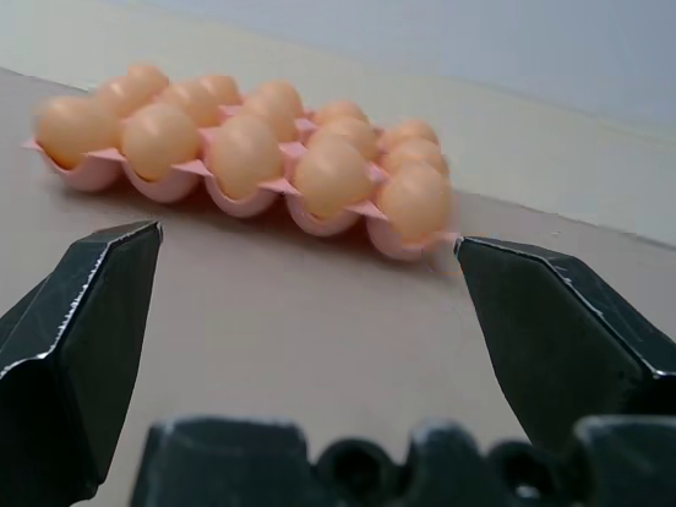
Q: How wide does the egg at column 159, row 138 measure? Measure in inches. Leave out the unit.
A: 1.7
